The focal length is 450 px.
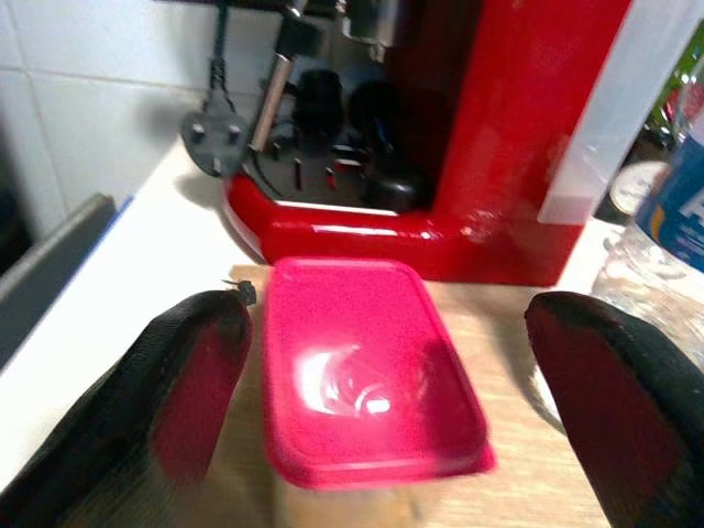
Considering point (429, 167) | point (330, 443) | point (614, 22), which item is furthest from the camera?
point (429, 167)

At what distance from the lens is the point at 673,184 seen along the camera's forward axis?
16.2cm

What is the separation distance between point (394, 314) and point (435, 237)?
0.408 feet

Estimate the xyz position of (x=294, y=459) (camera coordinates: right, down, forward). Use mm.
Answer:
(-17, 49, 115)

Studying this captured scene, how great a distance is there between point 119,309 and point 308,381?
159 mm

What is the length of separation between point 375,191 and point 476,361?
0.120 m

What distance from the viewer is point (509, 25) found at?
200 millimetres

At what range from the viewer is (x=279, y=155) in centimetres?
33.3

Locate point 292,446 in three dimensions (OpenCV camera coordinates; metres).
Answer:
(-0.018, 0.046, 0.117)

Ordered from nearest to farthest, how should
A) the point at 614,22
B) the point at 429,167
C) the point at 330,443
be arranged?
the point at 330,443 < the point at 614,22 < the point at 429,167

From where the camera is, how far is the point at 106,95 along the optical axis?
46.6 centimetres

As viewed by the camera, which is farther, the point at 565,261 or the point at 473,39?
the point at 565,261

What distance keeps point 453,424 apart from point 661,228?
0.112m

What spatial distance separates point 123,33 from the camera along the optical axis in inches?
16.83

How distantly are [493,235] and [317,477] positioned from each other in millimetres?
204

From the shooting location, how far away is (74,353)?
0.216 metres

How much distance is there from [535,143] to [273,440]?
20.5 centimetres

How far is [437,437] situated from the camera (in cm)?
12.1

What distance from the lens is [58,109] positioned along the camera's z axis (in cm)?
47.5

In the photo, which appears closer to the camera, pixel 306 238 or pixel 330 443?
pixel 330 443

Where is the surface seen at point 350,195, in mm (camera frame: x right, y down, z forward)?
(-6, -49, 296)

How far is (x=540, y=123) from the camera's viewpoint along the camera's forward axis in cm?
23.4
